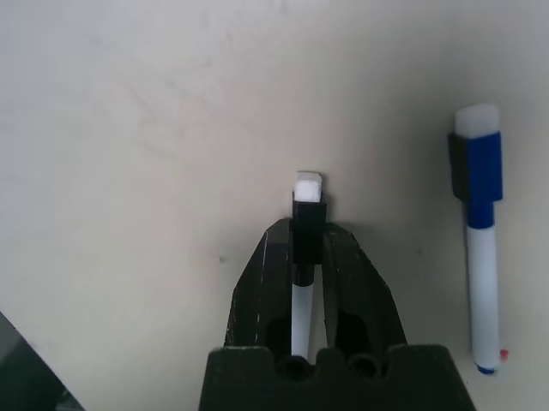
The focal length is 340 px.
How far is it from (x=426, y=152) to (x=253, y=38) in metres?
0.07

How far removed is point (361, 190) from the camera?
12.0cm

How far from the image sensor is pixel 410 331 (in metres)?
0.14

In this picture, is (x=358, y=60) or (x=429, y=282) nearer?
(x=358, y=60)

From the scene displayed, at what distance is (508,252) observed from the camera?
12.6 centimetres

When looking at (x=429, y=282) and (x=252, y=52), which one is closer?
(x=252, y=52)

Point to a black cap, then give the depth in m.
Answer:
(308, 215), 0.115 m

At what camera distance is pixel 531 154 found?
0.11m

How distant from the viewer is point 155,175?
0.12 metres

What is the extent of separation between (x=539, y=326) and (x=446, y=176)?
81 millimetres

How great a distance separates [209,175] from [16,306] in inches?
4.02

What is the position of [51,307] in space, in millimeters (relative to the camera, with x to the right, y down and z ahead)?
(-93, 43, 140)

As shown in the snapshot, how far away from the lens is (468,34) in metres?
0.10

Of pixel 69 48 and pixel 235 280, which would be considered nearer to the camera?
pixel 69 48

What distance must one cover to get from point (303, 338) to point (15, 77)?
0.14 metres

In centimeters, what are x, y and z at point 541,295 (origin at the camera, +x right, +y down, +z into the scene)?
(10.8, 3.6, 13.3)

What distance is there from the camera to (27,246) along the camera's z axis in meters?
0.13

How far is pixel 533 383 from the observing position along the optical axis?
0.15 metres
